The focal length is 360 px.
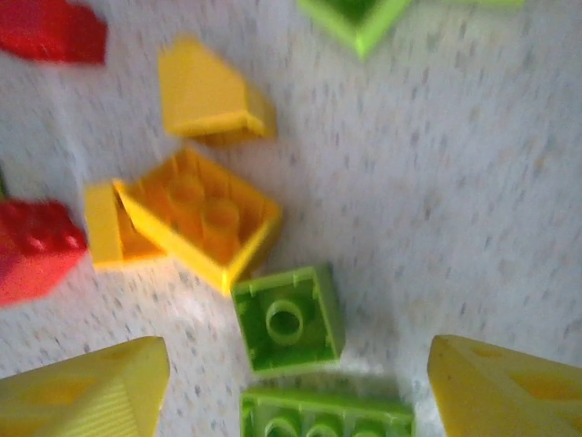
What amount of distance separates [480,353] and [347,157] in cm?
8.1

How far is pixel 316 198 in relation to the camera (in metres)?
0.14

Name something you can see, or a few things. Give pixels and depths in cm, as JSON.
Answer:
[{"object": "table", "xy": [473, 182], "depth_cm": 12.3}, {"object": "upturned lime green lego", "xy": [286, 319], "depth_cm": 12.5}, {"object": "yellow lego", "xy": [200, 218], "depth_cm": 12.2}]

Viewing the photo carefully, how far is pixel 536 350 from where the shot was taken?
4.69 inches

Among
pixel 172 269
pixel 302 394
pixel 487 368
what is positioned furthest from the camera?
pixel 172 269

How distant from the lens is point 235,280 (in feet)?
0.40

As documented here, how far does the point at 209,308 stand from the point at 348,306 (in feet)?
0.20

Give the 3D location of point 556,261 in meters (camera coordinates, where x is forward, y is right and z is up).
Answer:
(0.117, 0.087, -0.013)

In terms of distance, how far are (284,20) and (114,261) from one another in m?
0.11

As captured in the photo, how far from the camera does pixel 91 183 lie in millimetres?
168

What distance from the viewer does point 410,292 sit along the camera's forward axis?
0.426 ft

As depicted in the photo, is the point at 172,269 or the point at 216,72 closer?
the point at 216,72

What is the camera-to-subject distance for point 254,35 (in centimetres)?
14.4

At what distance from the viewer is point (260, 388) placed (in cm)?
14.2

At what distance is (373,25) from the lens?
114 mm

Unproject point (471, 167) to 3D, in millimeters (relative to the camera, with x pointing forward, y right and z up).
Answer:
(123, 62, 19)

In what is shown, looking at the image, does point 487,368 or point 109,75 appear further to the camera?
point 109,75
